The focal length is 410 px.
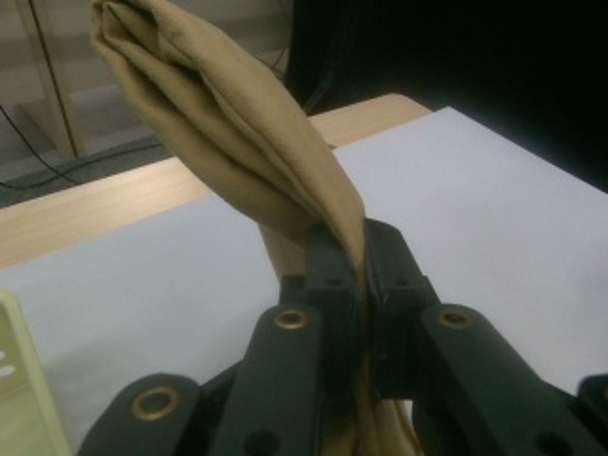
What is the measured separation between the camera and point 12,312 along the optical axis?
21.1cm

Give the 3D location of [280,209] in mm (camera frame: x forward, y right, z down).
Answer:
(115, -7, -5)

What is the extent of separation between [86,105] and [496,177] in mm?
1619

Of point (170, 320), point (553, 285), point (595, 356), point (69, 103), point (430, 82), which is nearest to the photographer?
point (170, 320)

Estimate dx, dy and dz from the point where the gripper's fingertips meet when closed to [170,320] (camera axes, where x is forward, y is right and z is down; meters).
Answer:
(0.200, -0.113, 0.062)

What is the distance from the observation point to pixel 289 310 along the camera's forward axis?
75 mm

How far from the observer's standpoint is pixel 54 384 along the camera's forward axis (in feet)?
0.880

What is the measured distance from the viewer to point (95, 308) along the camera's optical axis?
31.2 centimetres

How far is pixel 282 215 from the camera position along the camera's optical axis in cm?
11.6

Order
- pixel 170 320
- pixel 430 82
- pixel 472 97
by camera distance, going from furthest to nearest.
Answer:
pixel 430 82, pixel 472 97, pixel 170 320

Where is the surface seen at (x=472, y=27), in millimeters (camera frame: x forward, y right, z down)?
(1024, 422, -504)

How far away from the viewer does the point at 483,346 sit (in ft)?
0.209

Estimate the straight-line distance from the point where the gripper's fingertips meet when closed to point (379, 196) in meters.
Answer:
0.353

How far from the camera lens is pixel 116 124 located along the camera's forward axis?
162.9 cm

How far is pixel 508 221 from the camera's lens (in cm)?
45.8

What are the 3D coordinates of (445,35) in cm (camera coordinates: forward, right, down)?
(110.0, 38.1, -52.0)

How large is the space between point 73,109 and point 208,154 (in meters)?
1.506

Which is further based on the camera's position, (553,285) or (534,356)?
(553,285)

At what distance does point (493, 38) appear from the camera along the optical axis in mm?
974

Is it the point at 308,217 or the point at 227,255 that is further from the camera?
the point at 227,255

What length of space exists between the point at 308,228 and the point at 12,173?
5.023 feet

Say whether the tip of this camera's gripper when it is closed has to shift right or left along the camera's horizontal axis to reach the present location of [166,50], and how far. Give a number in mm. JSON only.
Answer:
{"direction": "left", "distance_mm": 44}

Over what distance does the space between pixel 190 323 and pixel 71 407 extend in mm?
91

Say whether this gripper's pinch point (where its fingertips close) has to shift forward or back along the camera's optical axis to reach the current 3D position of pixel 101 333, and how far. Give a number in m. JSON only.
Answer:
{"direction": "forward", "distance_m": 0.184}

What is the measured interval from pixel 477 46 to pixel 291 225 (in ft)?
3.606

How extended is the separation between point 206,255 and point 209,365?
104 mm

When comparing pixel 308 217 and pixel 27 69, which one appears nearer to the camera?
pixel 308 217
